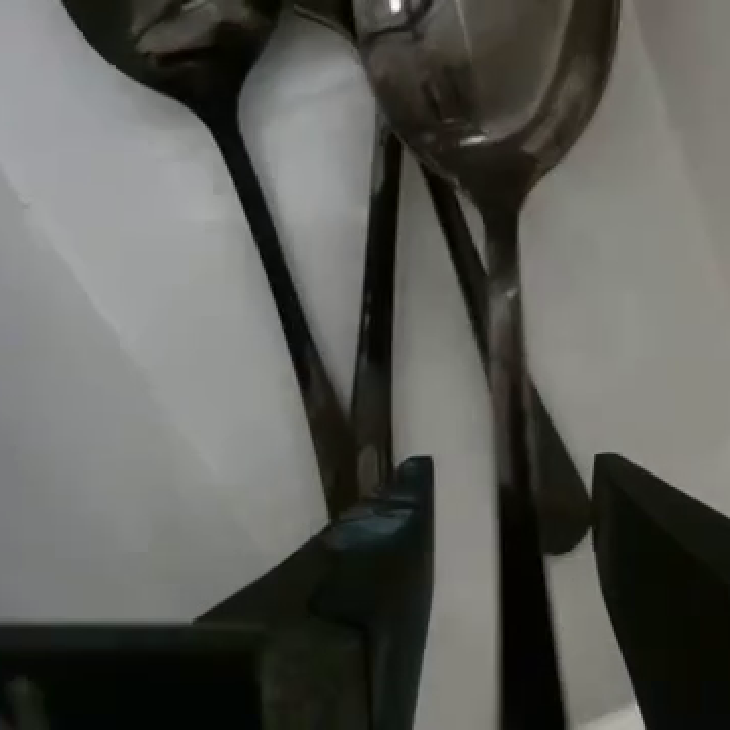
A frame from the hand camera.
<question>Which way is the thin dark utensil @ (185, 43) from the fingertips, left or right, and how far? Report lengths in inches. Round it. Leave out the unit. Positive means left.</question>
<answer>+2</answer>
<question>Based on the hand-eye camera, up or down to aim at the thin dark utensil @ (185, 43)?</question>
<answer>up</answer>
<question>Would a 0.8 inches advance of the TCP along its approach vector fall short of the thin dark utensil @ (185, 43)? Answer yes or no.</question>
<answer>Yes.</answer>
